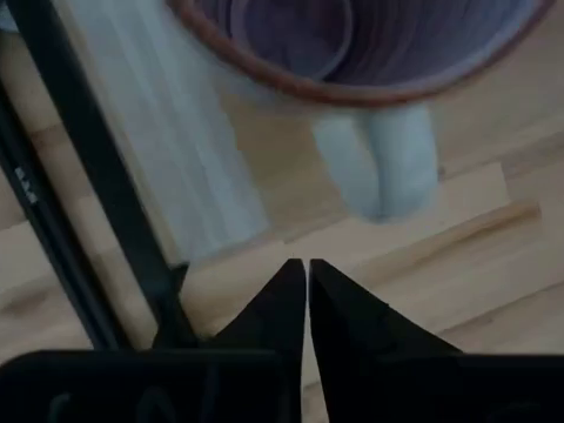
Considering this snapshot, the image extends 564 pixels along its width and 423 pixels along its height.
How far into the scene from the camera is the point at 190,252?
0.567 ft

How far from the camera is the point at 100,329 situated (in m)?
0.311

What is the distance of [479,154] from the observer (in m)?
0.339

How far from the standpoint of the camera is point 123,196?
0.138 metres

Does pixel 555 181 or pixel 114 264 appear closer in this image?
pixel 114 264

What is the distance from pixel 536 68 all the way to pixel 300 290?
0.358m

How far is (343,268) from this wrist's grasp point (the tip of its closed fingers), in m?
0.239

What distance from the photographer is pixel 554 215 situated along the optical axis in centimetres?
35.5

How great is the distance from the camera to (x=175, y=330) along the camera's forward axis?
1.055 feet

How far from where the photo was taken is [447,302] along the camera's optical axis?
0.357m

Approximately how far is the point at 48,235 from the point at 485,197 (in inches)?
14.70

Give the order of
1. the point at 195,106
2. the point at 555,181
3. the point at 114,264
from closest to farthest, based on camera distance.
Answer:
the point at 195,106 → the point at 114,264 → the point at 555,181

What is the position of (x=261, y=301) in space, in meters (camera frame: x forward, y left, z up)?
(0.077, 0.004, -0.018)

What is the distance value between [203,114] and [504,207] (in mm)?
303

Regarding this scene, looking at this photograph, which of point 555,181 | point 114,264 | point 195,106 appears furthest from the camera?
point 555,181

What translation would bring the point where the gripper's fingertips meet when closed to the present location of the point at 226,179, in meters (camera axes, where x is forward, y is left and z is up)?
(0.060, 0.034, 0.035)

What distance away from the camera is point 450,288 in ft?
1.166

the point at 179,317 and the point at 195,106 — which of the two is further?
the point at 179,317

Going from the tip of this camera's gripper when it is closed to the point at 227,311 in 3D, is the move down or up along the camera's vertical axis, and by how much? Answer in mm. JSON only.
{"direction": "down", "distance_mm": 69}

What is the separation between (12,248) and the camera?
1.016ft

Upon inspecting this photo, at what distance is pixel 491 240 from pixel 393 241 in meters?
0.095

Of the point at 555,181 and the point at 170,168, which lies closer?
the point at 170,168

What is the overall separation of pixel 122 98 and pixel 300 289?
12.1cm

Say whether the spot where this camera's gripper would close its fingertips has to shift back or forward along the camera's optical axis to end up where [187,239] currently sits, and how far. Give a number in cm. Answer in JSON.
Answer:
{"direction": "forward", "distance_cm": 6.2}

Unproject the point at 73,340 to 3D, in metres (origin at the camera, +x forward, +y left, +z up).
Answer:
(0.324, 0.181, -0.112)

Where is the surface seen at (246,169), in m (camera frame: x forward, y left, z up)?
(0.170, 0.016, 0.019)

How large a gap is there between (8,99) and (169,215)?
21.7cm
